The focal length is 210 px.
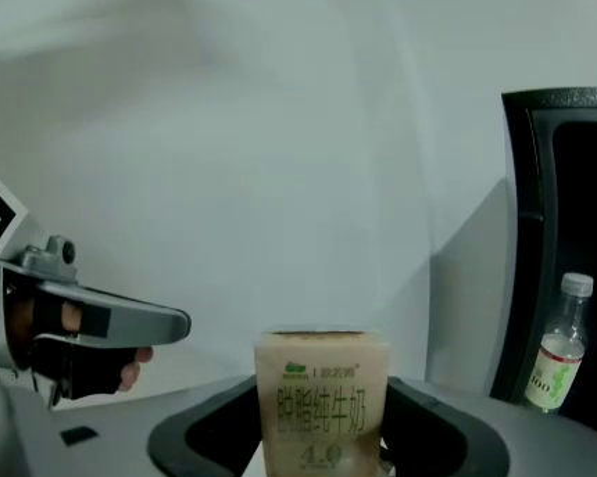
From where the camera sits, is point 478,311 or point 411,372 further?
point 411,372

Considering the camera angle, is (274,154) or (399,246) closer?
(274,154)

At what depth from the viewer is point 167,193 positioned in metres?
0.280

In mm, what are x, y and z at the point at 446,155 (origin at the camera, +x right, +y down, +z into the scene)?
(353, -220, 439)

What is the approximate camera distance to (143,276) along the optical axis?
0.823 feet

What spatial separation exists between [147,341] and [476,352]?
0.676 meters

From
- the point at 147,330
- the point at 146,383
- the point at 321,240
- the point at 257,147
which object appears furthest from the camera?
the point at 321,240

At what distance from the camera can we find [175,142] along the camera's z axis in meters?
0.288

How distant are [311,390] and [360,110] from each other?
65.7 cm

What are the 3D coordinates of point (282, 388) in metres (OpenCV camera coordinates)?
(-0.008, 0.057, 0.067)

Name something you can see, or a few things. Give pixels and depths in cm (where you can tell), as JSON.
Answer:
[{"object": "beige milk carton", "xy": [317, 420], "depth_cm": 6.2}, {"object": "white cap", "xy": [578, 286]}]

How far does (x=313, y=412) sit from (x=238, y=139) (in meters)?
0.383

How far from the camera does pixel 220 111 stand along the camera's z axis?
32.8 centimetres

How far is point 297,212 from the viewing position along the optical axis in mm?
412

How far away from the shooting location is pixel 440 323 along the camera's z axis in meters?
0.468

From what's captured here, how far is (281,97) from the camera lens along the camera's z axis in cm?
39.9

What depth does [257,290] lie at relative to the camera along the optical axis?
350 mm
